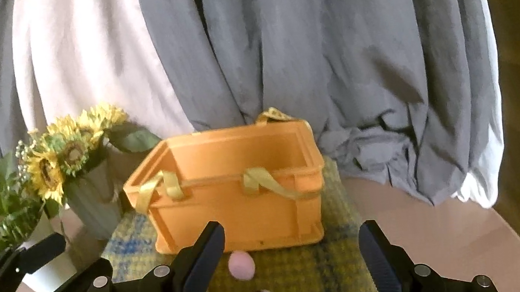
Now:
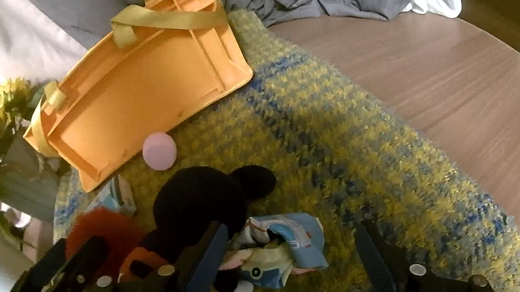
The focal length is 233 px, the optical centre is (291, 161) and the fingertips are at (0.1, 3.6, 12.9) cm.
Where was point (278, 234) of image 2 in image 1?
out of view
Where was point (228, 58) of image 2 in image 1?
[310, 219]
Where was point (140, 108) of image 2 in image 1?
[234, 226]
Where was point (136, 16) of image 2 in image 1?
[265, 181]
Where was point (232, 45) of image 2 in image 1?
[316, 209]
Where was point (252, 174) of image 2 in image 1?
out of view
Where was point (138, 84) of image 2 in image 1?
[239, 210]
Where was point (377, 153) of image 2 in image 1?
out of view
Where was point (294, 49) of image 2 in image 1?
[356, 219]
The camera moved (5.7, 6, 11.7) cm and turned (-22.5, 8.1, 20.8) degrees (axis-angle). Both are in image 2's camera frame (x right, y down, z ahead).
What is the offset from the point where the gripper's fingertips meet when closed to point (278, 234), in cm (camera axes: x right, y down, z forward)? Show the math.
Same point in image 1: out of view, so can't triangulate
Estimated depth ≈ 11.4 cm
Right of the camera = (x - centre x) · depth / focal length = (278 - 291) · 11.4 / 233 = -0.6 cm
Down from the camera = (y - centre y) · depth / focal length = (234 - 161) · 11.4 / 233 = 3.6 cm
From the fingertips = (right, down, depth) - fingertips = (-0.6, 3.6, 11.4) - (0.1, 3.6, 12.9) = (-0.7, 0.0, -1.5) cm
If I closed now, would that point be between the fingertips? yes
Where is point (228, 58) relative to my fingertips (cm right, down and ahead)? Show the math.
Same point in image 1: (310, 219)
Lens distortion: too large to triangulate
Estimated depth ≈ 23.5 cm
Right of the camera ≈ -7.0 cm
Down from the camera ≈ -11.4 cm
From the fingertips = (right, down, depth) - fingertips = (-7.0, -11.4, 23.5) - (0.1, 3.6, 12.9) = (-7.1, -15.0, 10.6) cm
If I closed now, would that point be between the fingertips? no
